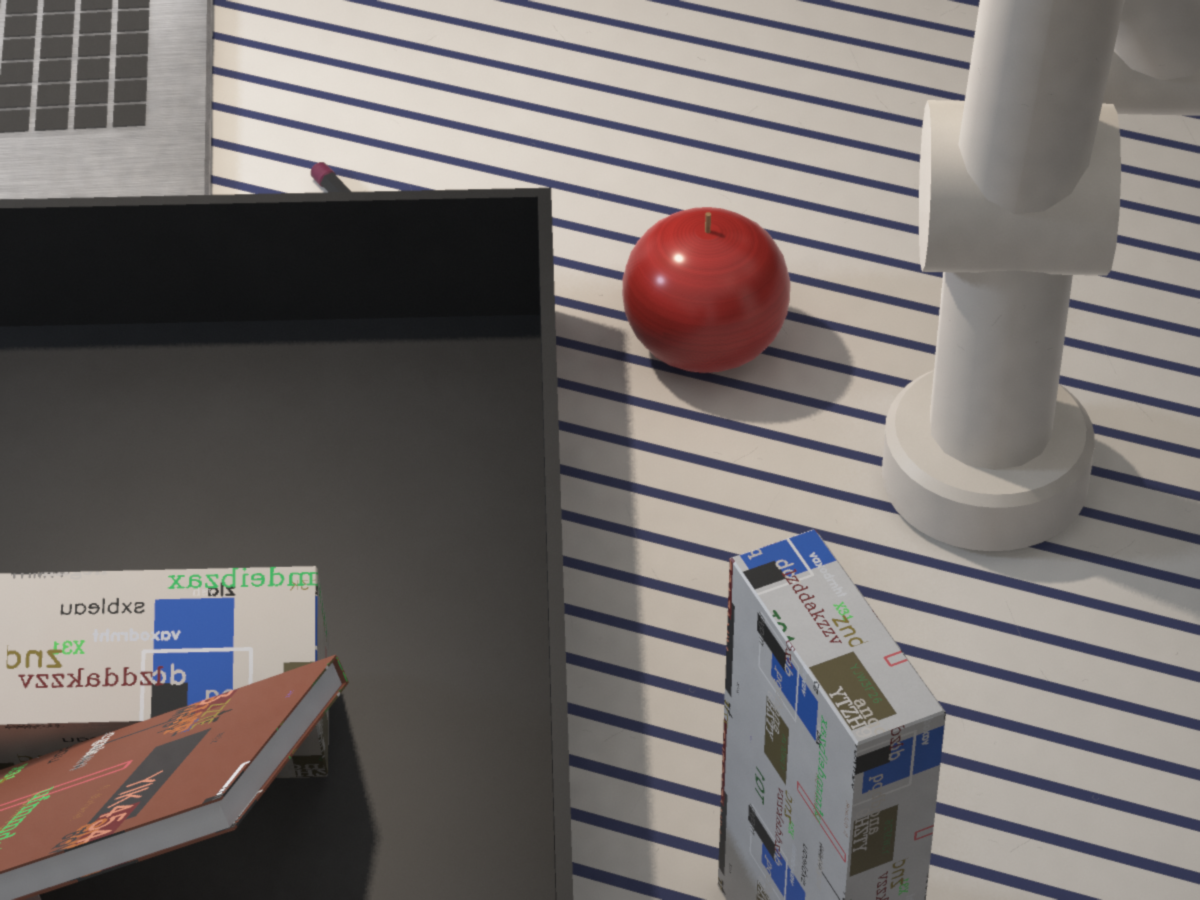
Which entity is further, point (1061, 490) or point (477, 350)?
point (477, 350)

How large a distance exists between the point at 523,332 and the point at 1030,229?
0.300 m

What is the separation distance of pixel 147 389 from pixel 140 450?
0.129ft

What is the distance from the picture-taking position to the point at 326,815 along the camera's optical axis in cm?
134.5

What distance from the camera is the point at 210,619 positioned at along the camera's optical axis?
1.312m

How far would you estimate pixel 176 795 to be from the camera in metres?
1.156

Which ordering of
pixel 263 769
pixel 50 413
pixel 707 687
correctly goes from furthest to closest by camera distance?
pixel 50 413, pixel 707 687, pixel 263 769

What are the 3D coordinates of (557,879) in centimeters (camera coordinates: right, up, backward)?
(-1.6, -15.8, -123.1)

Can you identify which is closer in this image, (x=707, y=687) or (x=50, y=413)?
(x=707, y=687)

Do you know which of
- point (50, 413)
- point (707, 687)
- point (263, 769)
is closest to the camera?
point (263, 769)

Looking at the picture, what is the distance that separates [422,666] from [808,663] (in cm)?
28.9

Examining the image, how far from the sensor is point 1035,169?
1.301 metres

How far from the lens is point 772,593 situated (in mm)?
1176

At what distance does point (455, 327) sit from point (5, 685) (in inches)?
13.13

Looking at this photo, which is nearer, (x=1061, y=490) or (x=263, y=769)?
(x=263, y=769)

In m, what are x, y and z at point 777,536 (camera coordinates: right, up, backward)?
(0.077, -0.038, -1.459)

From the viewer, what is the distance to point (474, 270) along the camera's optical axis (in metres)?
1.535

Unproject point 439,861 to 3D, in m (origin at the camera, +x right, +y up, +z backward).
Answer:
(-0.064, -0.163, -1.328)

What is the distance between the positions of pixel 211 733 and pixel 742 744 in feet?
0.642

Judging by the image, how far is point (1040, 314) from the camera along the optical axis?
54.24 inches

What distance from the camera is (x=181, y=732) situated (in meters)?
1.246

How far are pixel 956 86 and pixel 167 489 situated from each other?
46.7 cm

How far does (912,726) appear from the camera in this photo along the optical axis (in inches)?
44.67
